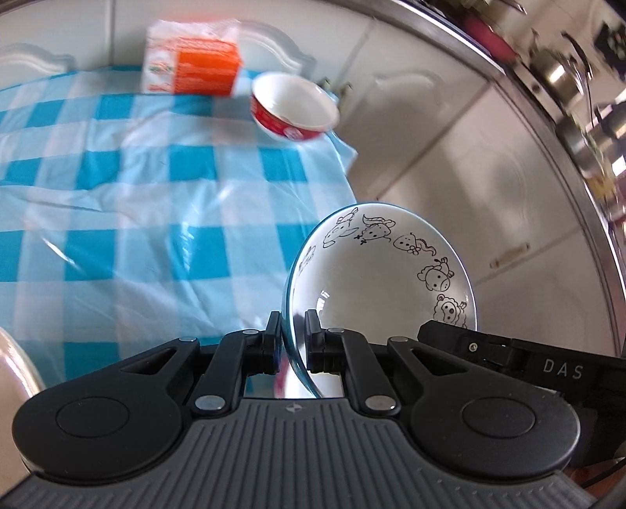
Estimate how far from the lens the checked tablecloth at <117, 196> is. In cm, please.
25.5
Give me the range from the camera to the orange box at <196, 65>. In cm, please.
30.4
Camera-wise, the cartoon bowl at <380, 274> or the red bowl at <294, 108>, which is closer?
cartoon bowl
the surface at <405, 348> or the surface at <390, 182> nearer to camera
surface at <405, 348>
